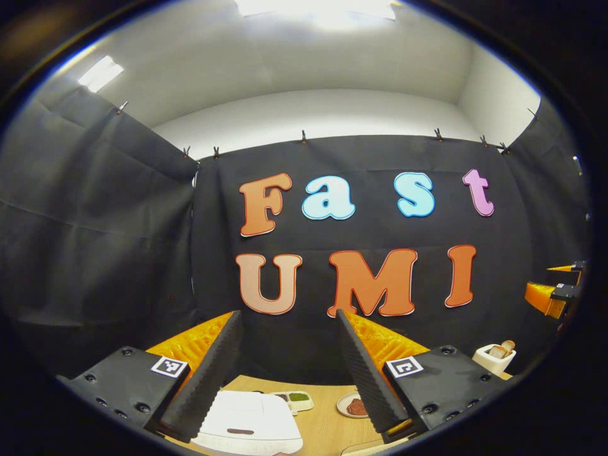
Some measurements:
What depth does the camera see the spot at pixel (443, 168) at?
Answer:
30.5 inches.
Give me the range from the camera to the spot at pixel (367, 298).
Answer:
28.2 inches.
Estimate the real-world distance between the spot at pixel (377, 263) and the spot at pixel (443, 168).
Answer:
24.6 inches.
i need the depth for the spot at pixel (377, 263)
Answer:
29.4 inches.
